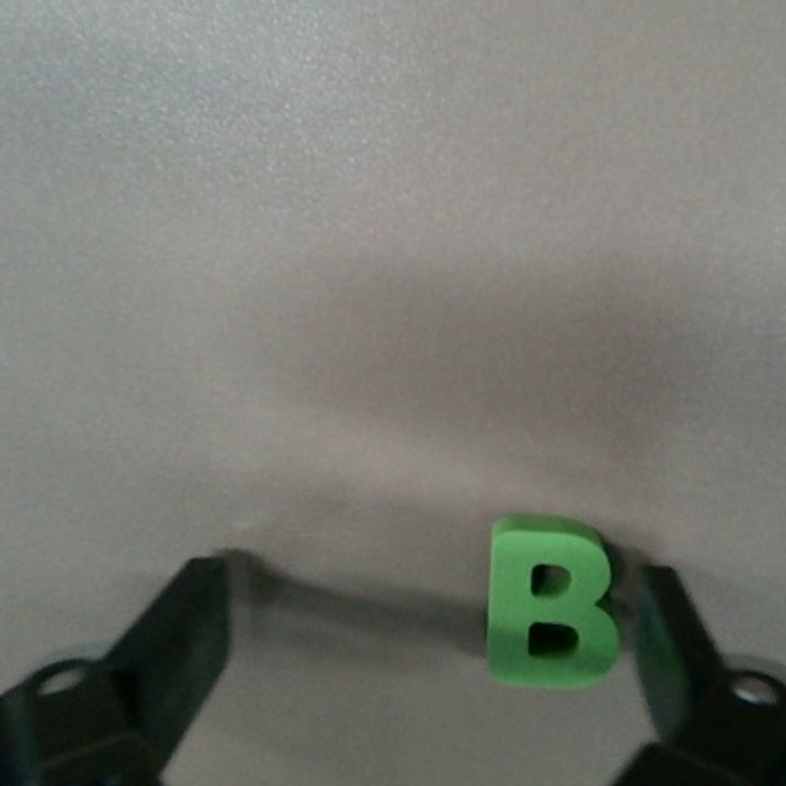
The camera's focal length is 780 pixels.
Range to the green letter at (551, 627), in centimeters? Around 15.0 cm
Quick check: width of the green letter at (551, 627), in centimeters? Around 2.1 cm
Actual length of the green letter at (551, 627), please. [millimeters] Around 32 mm
